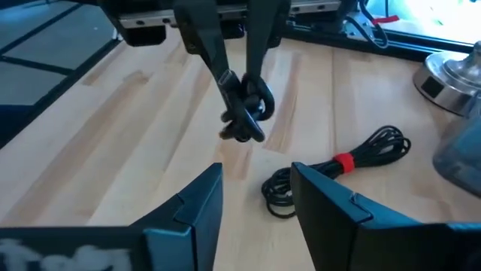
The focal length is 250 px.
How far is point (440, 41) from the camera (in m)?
0.46
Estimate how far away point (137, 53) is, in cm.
41.1
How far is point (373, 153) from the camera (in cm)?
27.6
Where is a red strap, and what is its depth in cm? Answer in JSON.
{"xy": [344, 158], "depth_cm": 26.3}
